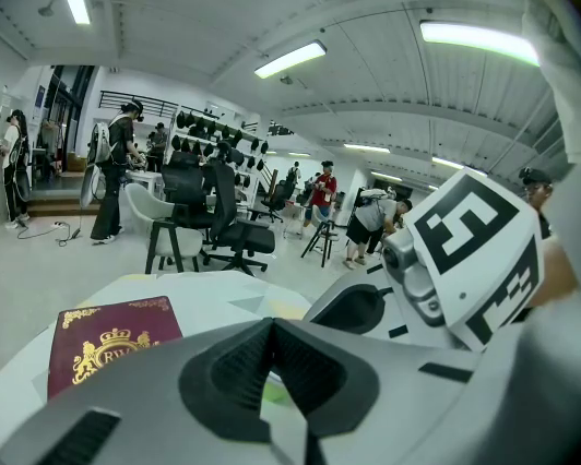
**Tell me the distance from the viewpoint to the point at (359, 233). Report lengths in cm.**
262 centimetres.

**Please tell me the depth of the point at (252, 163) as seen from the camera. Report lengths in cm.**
326 centimetres.

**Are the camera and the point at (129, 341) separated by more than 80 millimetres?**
Yes.

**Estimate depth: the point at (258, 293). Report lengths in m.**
0.33 metres.

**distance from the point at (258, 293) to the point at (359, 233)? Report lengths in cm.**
259 centimetres.

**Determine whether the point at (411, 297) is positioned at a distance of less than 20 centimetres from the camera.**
Yes.

